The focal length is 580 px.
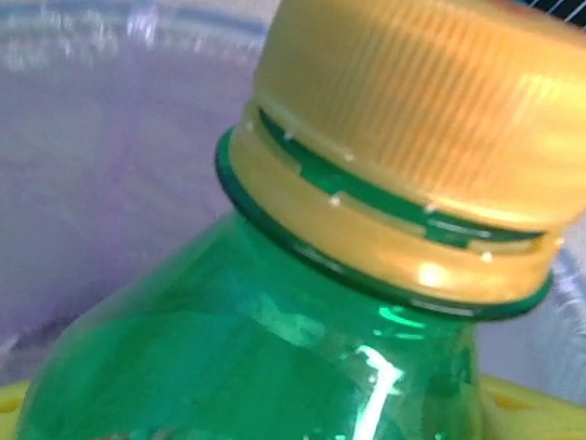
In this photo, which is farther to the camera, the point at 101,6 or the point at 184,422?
the point at 101,6

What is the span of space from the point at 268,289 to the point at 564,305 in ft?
0.395

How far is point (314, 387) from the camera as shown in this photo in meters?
0.064

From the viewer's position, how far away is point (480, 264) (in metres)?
0.066

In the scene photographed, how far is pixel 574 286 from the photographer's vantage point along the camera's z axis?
161 mm

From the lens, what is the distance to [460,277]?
65 mm

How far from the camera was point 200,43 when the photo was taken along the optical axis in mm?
165

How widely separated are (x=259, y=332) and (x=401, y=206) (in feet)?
0.069

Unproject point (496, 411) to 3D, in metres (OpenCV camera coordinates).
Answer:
(0.027, 0.025, 0.080)

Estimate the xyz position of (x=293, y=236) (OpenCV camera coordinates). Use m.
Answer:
(0.000, 0.002, 0.066)

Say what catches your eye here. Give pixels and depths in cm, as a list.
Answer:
- green bottle [255,420]: 6.1 cm

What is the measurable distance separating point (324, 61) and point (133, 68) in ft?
0.376

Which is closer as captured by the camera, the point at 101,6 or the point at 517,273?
the point at 517,273

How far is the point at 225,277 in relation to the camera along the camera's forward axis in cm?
7.0

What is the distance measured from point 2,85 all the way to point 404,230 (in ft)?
0.392

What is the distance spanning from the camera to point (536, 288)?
0.073 m

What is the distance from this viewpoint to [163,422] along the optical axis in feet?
0.200
